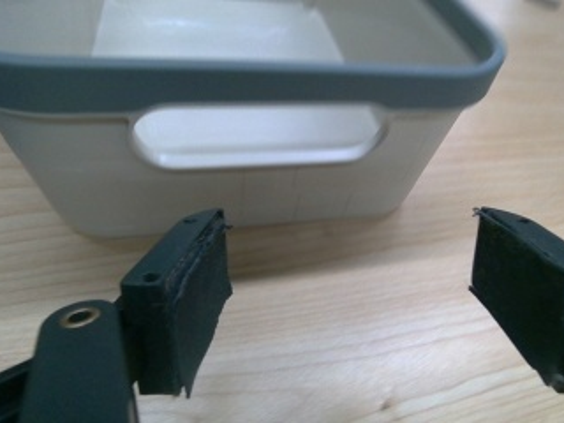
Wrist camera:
how far away is pixel <85, 103> from pixel <274, 164>
I need it in centimeters. Just the number. Answer: 6.4
Identify whichever of pixel <85, 103> and pixel <96, 237> lies farther from the camera. Answer: pixel <96, 237>
What is the distance between the camera and pixel <154, 362>? I need it in centimeters. Just the number. Answer: 7.1
Could you tell me how far apart pixel <289, 37> and pixel <534, 92> really are? I need it in centimeters. Just the number. Answer: 21.6
